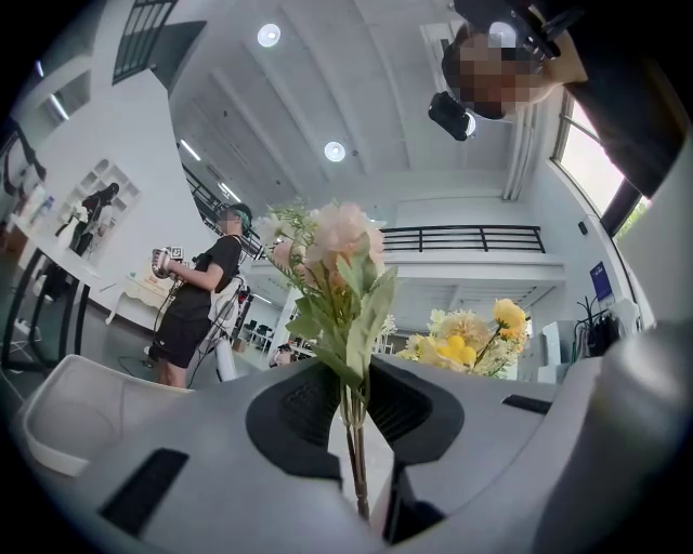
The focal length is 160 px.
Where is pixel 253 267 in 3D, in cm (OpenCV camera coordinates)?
(-269.4, -21.8, 432.1)

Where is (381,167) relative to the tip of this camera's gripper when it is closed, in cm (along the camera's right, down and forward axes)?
(97.1, -319.9, 408.3)

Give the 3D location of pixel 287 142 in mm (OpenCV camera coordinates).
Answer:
(-1816, -4016, 3959)

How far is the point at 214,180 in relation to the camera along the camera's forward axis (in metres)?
4.916

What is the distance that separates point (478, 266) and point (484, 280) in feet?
0.757

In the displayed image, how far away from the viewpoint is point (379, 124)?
3135 millimetres

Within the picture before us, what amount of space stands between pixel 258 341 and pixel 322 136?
26.486 feet

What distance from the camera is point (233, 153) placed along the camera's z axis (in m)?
4.154

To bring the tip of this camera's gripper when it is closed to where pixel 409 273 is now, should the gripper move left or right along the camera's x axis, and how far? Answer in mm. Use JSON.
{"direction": "right", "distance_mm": 967}

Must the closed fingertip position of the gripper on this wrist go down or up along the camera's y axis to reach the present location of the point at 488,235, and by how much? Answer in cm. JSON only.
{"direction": "up", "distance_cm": 80.1}

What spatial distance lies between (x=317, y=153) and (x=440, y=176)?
3.556 m

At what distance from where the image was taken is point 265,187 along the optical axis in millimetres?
5486

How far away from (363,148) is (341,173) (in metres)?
1.128

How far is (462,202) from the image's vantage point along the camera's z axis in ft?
10.307

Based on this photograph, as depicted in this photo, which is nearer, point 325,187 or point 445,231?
point 445,231

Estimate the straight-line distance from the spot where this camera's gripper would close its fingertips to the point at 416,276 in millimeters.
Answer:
2538

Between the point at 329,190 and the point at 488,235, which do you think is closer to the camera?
the point at 488,235

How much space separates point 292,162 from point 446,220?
4.884 m

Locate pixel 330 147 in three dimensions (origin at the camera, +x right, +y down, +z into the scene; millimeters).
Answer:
(-369, -2766, 3001)

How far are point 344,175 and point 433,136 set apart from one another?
2.816m

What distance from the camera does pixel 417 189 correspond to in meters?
3.734

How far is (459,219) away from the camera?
303.6cm

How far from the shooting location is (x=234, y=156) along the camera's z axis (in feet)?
14.042

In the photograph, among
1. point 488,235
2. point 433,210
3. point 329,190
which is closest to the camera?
point 488,235

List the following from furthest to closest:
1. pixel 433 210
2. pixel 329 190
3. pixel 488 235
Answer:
pixel 329 190 → pixel 433 210 → pixel 488 235

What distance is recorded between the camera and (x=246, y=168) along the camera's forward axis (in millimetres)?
4749
